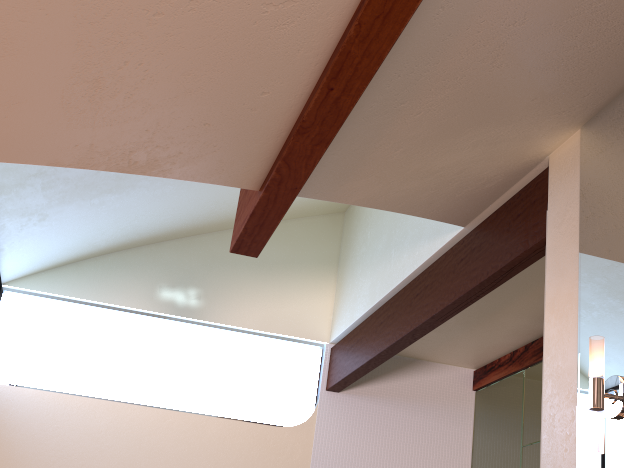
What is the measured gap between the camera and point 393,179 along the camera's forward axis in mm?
3050

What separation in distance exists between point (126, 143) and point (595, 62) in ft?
4.46

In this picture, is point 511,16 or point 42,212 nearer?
point 511,16

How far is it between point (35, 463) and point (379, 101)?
3457 mm

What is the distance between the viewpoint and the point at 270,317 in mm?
5667

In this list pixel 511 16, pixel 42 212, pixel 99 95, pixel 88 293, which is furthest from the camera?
pixel 88 293

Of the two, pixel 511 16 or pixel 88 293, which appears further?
pixel 88 293

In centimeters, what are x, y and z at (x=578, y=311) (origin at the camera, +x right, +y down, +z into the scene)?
(83, 24, 273)

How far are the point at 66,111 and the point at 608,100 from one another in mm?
1784

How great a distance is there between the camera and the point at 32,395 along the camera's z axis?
16.6 ft

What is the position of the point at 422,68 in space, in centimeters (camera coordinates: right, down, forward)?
(28, -42, 232)

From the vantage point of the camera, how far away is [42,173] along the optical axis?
4.17 metres

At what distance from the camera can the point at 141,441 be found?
512cm

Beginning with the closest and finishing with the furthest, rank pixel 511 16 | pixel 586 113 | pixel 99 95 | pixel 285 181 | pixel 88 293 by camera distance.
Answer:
1. pixel 99 95
2. pixel 511 16
3. pixel 285 181
4. pixel 586 113
5. pixel 88 293

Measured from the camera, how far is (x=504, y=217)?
11.6ft

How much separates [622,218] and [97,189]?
2.81 metres

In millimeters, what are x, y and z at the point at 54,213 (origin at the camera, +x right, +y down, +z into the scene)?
(-1336, -102, 4655)

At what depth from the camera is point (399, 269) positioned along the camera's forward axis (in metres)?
4.65

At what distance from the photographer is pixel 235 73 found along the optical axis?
6.69 feet

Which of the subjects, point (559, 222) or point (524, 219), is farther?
point (524, 219)

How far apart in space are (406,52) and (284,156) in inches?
18.3

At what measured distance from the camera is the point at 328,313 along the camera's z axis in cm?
579

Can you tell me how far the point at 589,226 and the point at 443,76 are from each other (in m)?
0.78
